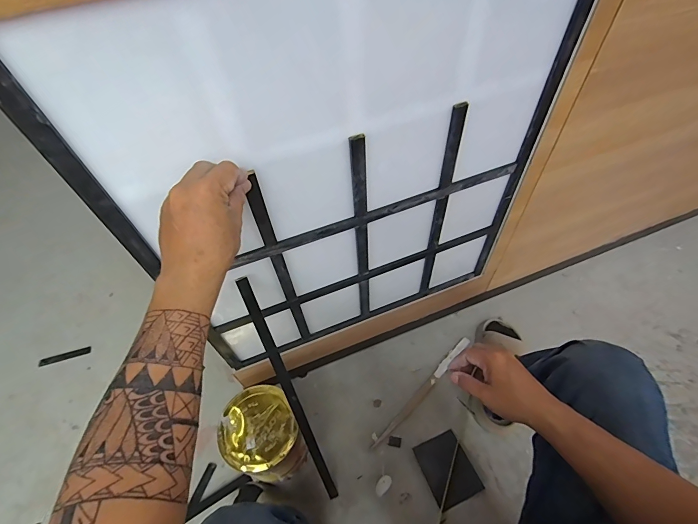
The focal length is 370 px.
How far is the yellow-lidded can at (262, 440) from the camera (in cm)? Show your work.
Opposite edges: (262, 384), (262, 482)
Real size: about 21.2 cm
Size in the image = 482 - 384 = 98 px
Distance from the camera = focal length * real size / size in the image = 370 * 21.2 / 98 = 80.0 cm
